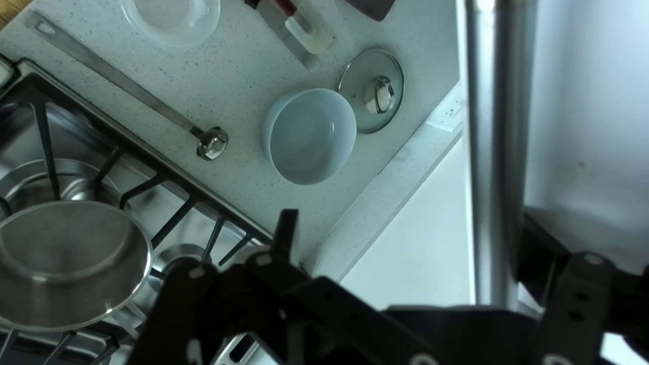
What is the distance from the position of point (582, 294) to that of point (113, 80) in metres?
0.568

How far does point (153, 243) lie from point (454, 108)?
2.244ft

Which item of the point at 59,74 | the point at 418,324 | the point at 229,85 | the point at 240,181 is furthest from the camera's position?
the point at 240,181

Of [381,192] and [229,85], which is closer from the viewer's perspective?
[229,85]

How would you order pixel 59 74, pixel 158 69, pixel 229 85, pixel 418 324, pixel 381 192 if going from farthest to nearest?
pixel 381 192 > pixel 229 85 > pixel 158 69 > pixel 59 74 > pixel 418 324

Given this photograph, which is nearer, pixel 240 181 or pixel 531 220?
pixel 531 220

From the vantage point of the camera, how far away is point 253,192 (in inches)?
27.46

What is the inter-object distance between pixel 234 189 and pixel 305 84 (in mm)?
230

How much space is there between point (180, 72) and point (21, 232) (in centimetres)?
29.3

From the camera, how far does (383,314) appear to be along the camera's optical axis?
8.4 cm

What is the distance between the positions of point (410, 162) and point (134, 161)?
56.2 centimetres

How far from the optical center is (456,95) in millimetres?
878

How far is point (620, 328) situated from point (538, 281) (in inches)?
0.99

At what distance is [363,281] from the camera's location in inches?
29.58

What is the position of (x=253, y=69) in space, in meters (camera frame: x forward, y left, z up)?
(0.609, 0.121, 0.188)

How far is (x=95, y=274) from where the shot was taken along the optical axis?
52.7 cm

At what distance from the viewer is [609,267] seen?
111mm

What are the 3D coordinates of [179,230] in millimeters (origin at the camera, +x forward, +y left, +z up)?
(648, 258, -82)

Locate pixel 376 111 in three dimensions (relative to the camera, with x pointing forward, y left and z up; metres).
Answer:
(0.761, -0.102, 0.149)

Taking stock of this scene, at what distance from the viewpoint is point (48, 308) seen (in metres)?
0.460

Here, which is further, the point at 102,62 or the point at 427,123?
the point at 427,123

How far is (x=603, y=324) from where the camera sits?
8.2 cm

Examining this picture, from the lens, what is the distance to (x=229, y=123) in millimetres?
620
